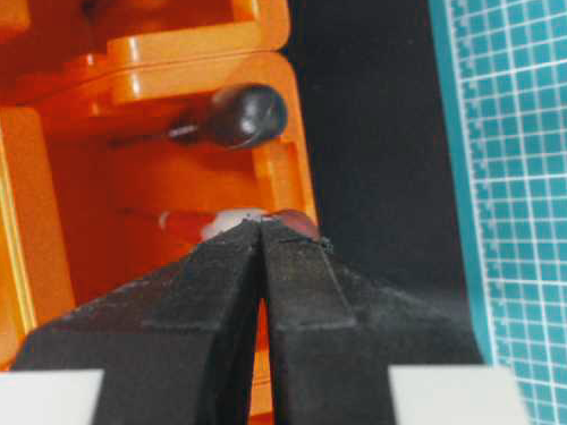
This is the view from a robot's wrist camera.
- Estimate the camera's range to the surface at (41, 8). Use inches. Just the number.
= 13.6
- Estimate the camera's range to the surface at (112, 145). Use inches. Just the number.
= 14.4
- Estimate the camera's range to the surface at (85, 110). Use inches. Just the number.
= 9.8
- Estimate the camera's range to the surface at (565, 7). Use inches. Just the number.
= 12.4
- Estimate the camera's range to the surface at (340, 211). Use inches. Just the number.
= 16.9
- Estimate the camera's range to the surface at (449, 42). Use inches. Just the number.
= 14.2
